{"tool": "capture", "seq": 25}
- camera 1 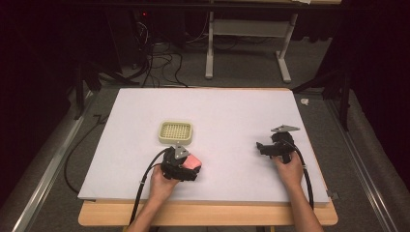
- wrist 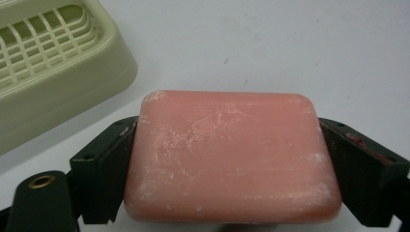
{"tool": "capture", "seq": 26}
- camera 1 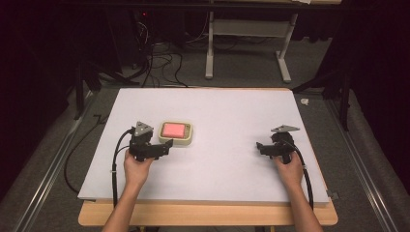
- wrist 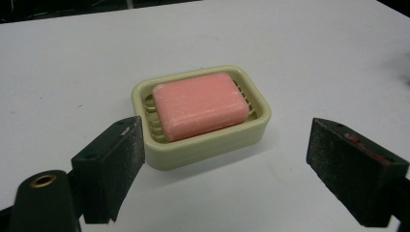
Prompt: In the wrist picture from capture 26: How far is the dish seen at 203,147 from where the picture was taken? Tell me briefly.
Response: Somewhere near 180 millimeters.

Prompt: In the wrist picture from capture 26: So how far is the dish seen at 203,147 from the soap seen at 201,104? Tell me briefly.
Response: Just about 36 millimeters.

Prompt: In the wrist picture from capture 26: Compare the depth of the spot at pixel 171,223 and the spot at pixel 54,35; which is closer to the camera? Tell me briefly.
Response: The spot at pixel 171,223 is the nearer one.

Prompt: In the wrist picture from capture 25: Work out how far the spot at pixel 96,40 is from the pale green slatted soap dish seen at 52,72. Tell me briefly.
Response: My estimate is 42 millimeters.

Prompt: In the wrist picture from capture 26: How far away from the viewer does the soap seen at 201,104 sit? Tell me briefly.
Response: 178 millimeters from the camera.

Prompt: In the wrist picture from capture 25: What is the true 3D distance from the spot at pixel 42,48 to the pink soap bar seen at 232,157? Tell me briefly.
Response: The distance is about 141 millimeters.

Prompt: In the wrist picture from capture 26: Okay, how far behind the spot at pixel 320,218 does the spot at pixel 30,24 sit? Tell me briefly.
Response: By about 124 millimeters.

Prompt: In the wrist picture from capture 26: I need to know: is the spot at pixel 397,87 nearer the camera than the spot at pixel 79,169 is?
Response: no

